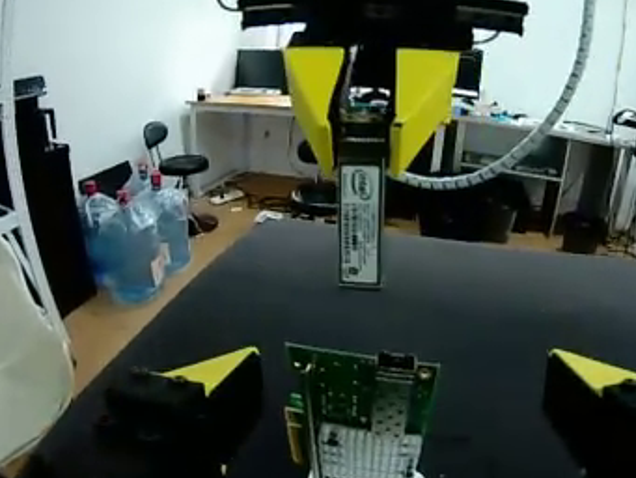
Q: How far into the scene is point <456, 361>, counting from the camera?
[A] 854 millimeters
[B] 224 millimeters
[C] 546 millimeters
[D] 349 millimeters
A: D
Q: closest to cam between point <221, 195> and point <480, 342>?
[A] point <480, 342>
[B] point <221, 195>
A: A
Q: Give the depth of point <595, 180> relative to the camera.
[A] 1271 millimeters
[B] 2191 millimeters
A: B
Q: Of point <245, 260> and point <446, 133>, which lies nearer to the camera?
[A] point <245, 260>
[B] point <446, 133>
A: A
Q: Please report the distance between the lens and point <594, 282>.
[A] 875 millimeters
[B] 458 millimeters
A: B
Q: If you stretched a string from point <446, 133> straight to point <594, 282>, how long would it be?
[A] 3171 millimeters
[B] 1987 millimeters
A: B
